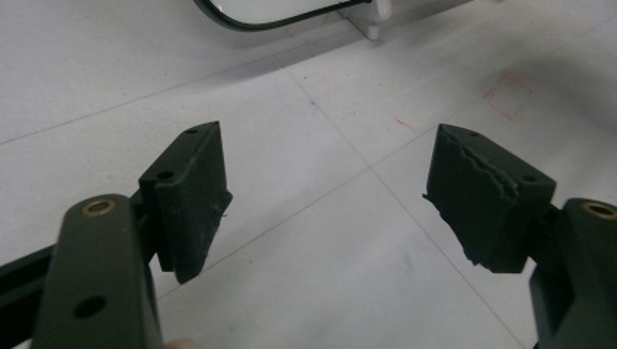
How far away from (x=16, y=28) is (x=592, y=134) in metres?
0.369

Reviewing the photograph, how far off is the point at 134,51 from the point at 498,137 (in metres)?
0.227

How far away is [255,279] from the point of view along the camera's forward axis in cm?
12.9

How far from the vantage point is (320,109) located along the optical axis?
0.599 ft

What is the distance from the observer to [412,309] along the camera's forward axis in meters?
0.136

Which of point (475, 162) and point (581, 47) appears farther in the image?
point (581, 47)

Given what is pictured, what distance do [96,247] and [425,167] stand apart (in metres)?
0.159

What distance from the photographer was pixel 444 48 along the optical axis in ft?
0.782

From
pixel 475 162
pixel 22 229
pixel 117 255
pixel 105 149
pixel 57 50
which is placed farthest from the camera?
pixel 57 50

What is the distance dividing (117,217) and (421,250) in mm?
129

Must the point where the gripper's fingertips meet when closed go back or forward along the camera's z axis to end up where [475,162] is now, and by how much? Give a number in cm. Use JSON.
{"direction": "back", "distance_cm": 2.4}

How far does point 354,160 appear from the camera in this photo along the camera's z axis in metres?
0.170

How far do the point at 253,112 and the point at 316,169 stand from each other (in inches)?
1.85

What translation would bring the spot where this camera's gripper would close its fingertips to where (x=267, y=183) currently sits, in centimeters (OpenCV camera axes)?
(-2.5, 0.9, 4.4)

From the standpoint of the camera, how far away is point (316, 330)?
0.124 m

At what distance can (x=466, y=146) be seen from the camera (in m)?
0.087

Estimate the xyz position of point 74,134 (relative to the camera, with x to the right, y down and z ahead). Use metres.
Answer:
(-0.108, -0.019, 0.144)

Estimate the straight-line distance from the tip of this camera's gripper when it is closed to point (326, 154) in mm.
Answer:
60

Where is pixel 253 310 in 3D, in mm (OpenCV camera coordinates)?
(-21, 53, 123)

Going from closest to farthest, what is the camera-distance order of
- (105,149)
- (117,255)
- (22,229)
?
(117,255), (22,229), (105,149)

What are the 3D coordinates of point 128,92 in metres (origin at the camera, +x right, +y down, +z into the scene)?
(-0.093, -0.043, 0.162)

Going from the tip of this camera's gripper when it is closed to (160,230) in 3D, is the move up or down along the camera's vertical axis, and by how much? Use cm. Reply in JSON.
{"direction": "down", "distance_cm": 1.8}

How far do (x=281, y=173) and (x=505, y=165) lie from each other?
10.0cm

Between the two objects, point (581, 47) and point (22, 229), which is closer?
point (22, 229)

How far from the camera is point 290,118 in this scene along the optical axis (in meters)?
0.175

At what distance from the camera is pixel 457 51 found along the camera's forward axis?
0.790 feet

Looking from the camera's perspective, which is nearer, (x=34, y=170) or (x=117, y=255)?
(x=117, y=255)
